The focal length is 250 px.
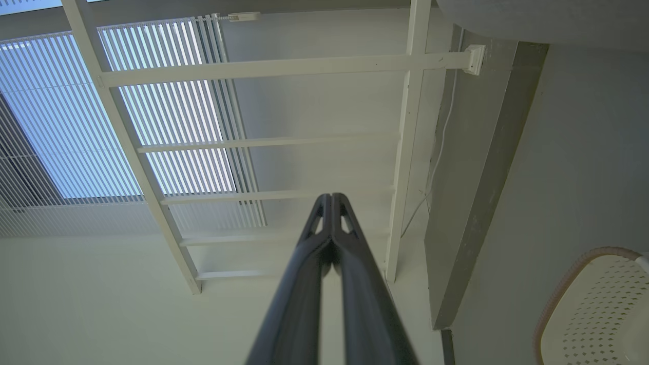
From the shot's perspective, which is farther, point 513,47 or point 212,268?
point 212,268

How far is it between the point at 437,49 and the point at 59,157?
169.5cm

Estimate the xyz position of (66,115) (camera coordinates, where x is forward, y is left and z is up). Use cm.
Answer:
(101.0, 110.0, 28.7)

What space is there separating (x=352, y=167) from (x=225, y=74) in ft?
2.069

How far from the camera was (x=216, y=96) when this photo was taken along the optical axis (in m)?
0.870

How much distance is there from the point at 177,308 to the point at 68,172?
0.850 meters

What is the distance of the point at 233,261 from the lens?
3.955ft

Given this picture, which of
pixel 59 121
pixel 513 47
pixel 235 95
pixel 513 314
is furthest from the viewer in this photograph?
pixel 59 121

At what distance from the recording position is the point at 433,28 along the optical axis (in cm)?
83.6

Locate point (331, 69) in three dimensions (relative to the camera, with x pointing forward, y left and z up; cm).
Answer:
(67.4, -2.0, 30.6)

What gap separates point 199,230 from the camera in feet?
3.984

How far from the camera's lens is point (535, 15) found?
0.702ft

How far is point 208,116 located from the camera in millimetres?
917

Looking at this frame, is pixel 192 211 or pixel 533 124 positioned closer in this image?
pixel 533 124

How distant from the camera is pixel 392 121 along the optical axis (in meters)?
1.006

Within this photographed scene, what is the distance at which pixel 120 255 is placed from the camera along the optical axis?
125.9 cm

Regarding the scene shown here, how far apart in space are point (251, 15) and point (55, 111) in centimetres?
100.5

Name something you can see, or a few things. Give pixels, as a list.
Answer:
- basket [600,310]
